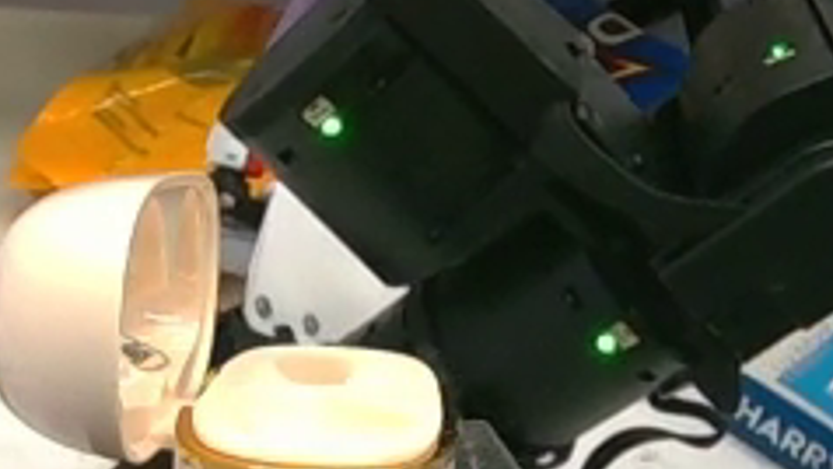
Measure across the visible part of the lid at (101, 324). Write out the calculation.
Actual size ≈ 2.6 cm
Edge pixels: (101, 183), (101, 453)
Apparent size = 453 - 183 = 270 px
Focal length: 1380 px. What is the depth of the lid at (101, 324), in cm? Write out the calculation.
Distance = focal length · actual size / apparent size = 1380 · 2.6 / 270 = 13.3 cm
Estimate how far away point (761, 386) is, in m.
0.651
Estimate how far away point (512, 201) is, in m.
0.313
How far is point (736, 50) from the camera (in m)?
0.315
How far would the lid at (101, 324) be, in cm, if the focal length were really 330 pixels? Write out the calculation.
Distance = focal length · actual size / apparent size = 330 · 2.6 / 270 = 3.2 cm
